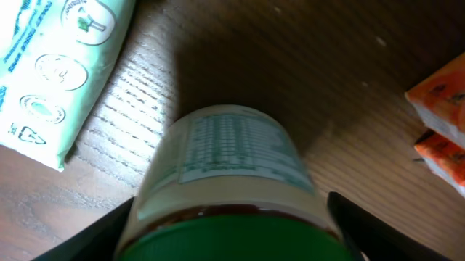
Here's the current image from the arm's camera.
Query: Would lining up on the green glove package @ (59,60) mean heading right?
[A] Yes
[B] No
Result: B
